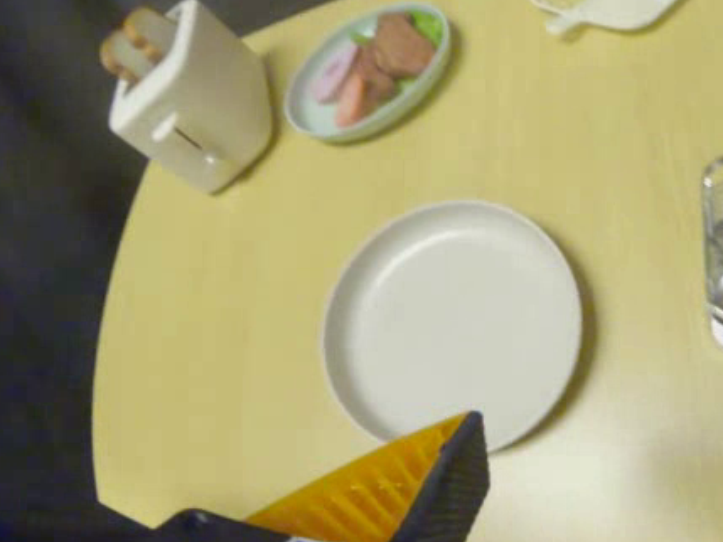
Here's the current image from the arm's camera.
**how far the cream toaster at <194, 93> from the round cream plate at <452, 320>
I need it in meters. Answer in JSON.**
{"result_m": 0.396}

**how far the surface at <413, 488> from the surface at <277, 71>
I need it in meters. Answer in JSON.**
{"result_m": 0.772}

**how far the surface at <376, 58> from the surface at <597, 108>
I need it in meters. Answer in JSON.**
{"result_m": 0.269}

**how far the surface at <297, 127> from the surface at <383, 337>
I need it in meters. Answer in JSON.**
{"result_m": 0.302}

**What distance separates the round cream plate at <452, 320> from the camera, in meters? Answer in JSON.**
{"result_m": 0.408}

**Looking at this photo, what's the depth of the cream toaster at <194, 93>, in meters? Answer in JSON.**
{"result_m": 0.565}

